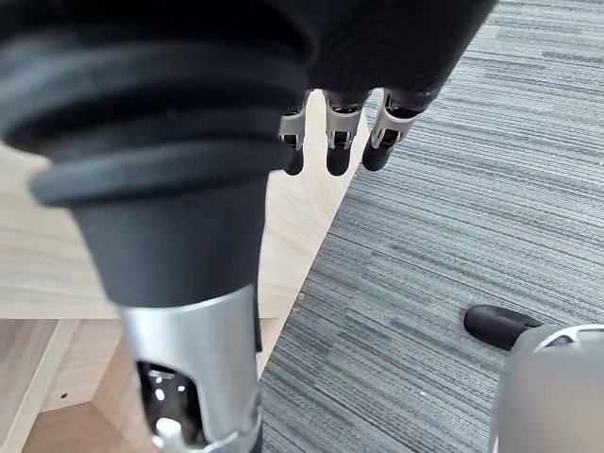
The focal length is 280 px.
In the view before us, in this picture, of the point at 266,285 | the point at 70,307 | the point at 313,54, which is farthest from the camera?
the point at 266,285

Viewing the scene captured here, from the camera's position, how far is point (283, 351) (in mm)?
642

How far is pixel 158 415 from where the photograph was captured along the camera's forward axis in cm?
6.2

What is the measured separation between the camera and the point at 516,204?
55.3cm

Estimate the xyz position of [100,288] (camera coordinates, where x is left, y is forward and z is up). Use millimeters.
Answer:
(154, 225, -40)

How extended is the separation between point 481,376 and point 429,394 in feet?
0.319

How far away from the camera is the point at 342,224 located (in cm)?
66.7

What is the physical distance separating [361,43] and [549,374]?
0.304 metres

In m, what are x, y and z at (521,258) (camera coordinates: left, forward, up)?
(-0.426, 0.529, -0.038)

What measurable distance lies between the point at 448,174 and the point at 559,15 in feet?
1.449

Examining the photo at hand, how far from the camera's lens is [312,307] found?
25.36 inches

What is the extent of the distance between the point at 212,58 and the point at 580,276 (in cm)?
68.9

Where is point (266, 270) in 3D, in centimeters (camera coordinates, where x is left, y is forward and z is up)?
(4.6, 47.5, -5.5)

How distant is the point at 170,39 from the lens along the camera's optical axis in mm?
41

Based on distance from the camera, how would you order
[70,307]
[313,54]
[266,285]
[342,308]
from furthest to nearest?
[342,308] → [266,285] → [70,307] → [313,54]

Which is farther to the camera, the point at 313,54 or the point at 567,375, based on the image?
the point at 567,375

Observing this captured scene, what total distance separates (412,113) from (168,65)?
11.5 cm

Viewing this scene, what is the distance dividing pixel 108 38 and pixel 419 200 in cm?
65.5

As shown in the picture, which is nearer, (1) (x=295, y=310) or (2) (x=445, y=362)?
(2) (x=445, y=362)

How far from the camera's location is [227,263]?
5.9 cm

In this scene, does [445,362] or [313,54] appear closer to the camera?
[313,54]

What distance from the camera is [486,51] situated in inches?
25.38

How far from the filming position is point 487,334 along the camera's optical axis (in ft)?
1.646
